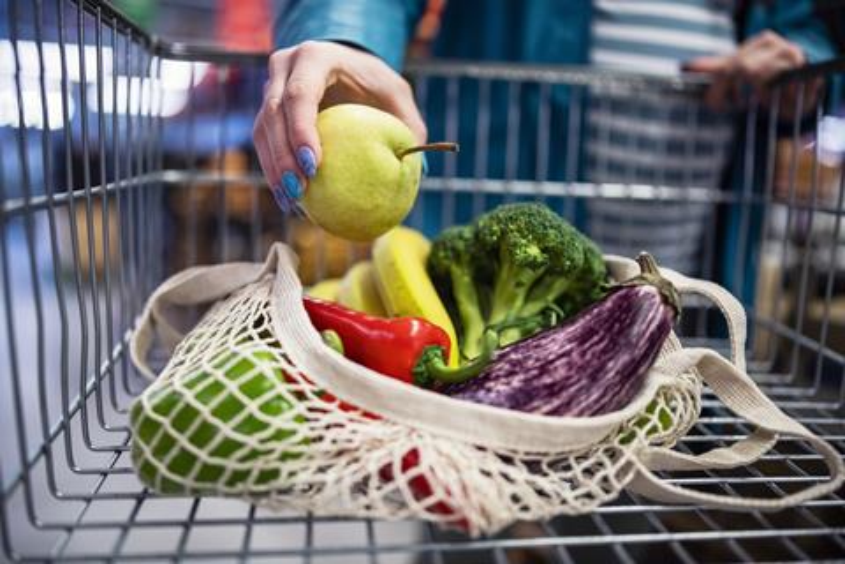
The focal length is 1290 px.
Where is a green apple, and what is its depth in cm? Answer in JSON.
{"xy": [365, 171], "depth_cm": 78.9}
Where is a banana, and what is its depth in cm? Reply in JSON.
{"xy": [409, 281], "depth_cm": 87.0}
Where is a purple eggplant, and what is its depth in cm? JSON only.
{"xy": [583, 355], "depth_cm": 72.4}
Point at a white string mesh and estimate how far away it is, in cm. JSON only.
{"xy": [352, 450], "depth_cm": 66.9}
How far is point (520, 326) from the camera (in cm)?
82.6
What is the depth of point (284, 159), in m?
0.788
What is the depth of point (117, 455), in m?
0.767
